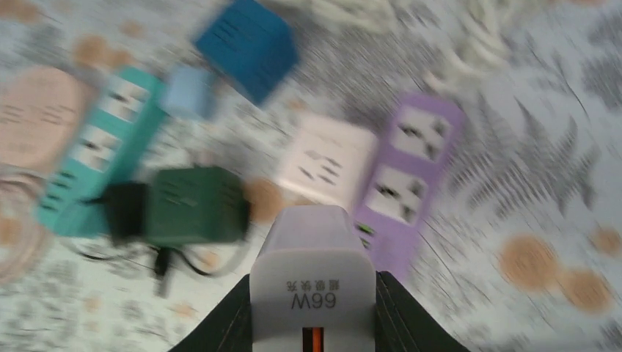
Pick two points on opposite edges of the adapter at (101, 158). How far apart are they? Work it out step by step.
Real size ≈ 15.7 cm
Opposite edges: (62, 236), (145, 73)
Size in the image = √((145 - 62)² + (236 - 73)²) = 183 px
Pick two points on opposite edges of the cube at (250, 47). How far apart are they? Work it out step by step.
Real size ≈ 6.0 cm
Opposite edges: (224, 75), (279, 18)
Size in the image = √((279 - 224)² + (75 - 18)²) = 79 px
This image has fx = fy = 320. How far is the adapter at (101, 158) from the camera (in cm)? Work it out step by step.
Distance = focal length · real size / size in the image = 320 · 15.7 / 183 = 27.5 cm
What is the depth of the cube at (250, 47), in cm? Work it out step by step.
Distance = focal length · real size / size in the image = 320 · 6.0 / 79 = 24.3 cm
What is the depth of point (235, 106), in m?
0.297
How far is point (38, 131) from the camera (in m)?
0.290
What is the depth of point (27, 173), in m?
0.312
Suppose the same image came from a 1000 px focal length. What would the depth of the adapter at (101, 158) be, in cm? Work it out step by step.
Distance = focal length · real size / size in the image = 1000 · 15.7 / 183 = 85.8 cm
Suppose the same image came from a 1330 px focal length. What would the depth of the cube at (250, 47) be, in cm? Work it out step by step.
Distance = focal length · real size / size in the image = 1330 · 6.0 / 79 = 101.0 cm
